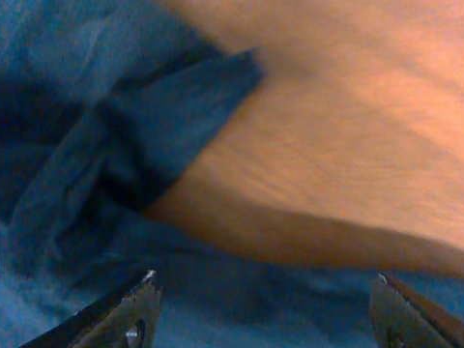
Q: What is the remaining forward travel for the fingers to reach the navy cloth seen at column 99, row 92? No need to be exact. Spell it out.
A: Nineteen centimetres
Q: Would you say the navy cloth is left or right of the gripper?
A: Left
